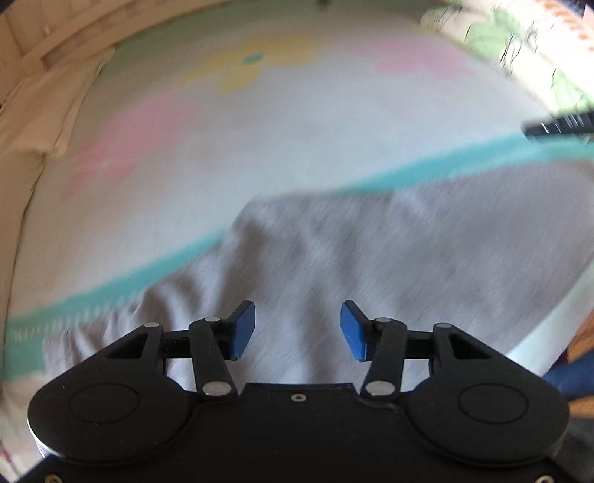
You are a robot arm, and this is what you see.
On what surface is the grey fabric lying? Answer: It is lying on a bed.
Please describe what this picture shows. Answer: A black gripper with blue fingertips is positioned in front of a piece of grey fabric spread on a bed with a pale, flower-patterned cover with a turquoise stripe.
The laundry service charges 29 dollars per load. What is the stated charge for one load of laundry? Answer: 29 dollars
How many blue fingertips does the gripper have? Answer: The gripper has two blue fingertips.
The spot at pixel (x=395, y=160) to the sheet at (x=282, y=134), how far, in inches? Number only. Answer: 5.7
